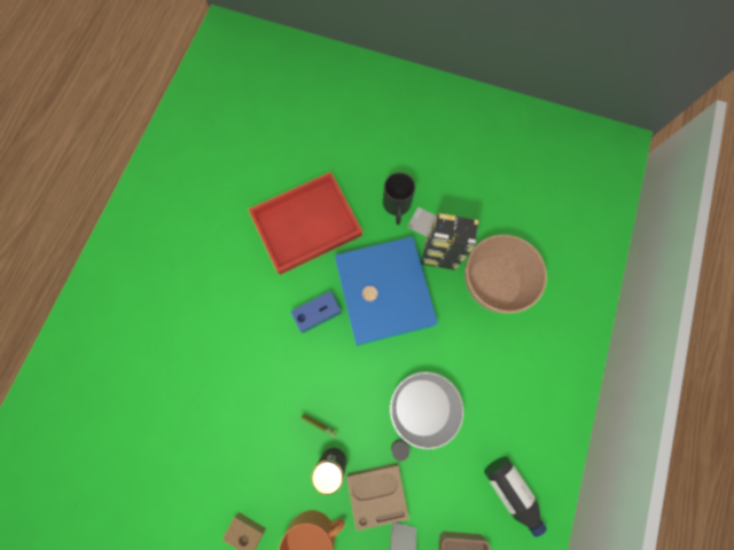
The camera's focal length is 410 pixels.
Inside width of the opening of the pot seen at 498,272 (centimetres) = 15.2
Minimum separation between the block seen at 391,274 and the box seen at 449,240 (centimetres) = 1.0
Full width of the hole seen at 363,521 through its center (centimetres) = 1.5
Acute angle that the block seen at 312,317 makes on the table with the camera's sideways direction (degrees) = 28
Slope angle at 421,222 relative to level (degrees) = 0
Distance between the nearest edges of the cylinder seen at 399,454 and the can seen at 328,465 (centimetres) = 8.8
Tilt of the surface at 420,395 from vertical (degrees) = 90
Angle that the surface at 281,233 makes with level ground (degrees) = 0
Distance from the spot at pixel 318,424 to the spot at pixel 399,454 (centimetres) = 16.5
